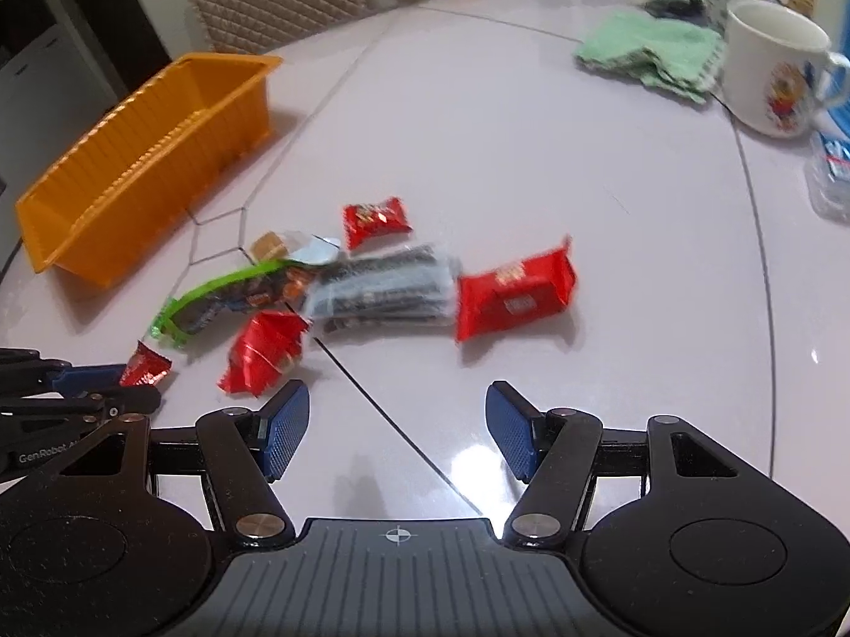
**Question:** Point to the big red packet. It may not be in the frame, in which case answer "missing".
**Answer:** column 515, row 293

